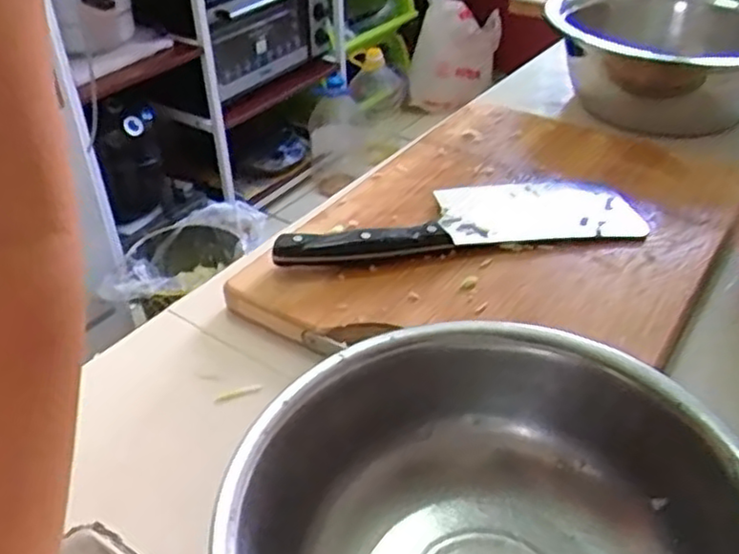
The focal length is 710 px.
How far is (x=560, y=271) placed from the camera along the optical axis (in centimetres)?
50.5

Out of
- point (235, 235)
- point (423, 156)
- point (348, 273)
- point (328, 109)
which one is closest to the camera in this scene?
point (348, 273)

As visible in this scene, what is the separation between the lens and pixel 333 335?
458 millimetres

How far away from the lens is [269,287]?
0.495 metres

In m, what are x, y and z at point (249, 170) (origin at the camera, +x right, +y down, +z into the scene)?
(-0.345, -0.307, 2.054)

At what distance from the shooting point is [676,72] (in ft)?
2.163

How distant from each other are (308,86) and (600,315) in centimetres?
169.5

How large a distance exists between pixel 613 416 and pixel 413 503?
11.2 centimetres

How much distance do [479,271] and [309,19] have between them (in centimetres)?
176.1

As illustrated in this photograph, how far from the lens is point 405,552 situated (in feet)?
1.178

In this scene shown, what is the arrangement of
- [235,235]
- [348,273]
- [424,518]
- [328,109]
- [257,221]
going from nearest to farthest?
[424,518]
[348,273]
[235,235]
[257,221]
[328,109]

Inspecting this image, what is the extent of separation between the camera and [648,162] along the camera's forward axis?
614mm

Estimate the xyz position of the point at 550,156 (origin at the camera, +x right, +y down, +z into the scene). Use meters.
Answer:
(0.180, -0.120, 0.710)

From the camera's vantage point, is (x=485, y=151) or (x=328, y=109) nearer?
(x=485, y=151)

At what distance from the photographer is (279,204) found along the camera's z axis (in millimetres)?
2019

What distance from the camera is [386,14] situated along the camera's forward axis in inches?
94.72

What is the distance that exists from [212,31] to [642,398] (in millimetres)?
1597

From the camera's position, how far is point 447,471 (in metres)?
0.384

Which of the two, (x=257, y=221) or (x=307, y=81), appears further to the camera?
(x=307, y=81)

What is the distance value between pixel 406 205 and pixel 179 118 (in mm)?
1327

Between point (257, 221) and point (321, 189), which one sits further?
point (321, 189)

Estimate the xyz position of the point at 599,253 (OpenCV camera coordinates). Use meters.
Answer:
(0.168, -0.017, 0.522)

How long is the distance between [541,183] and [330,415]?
1.041 ft
